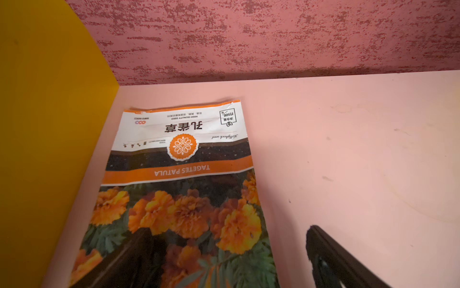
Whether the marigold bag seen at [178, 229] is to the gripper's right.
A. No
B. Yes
A. No

